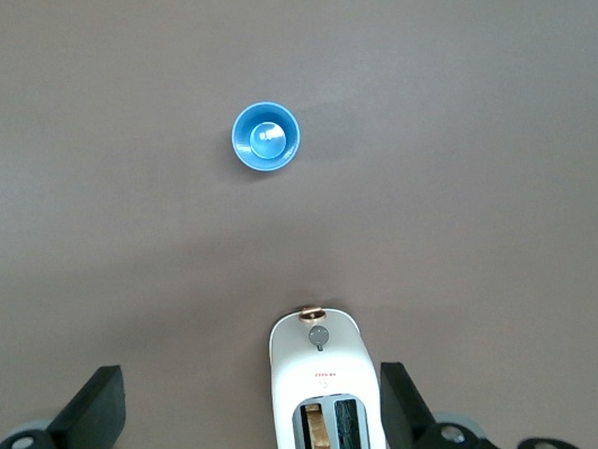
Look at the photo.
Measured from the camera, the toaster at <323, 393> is 51 centimetres away.
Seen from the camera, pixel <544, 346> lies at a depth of 69 centimetres.
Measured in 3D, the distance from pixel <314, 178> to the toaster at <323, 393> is 29 centimetres.
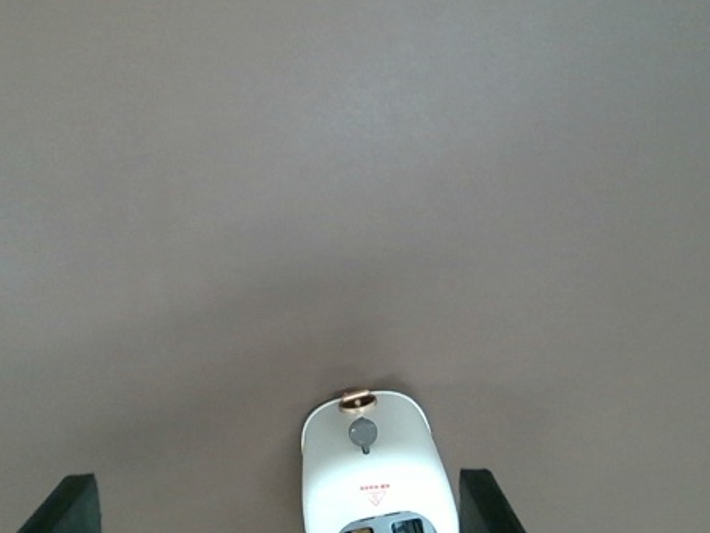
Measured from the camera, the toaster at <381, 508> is 51 centimetres away.
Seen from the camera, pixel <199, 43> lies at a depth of 60 centimetres.
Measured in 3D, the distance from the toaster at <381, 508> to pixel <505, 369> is 23 centimetres.
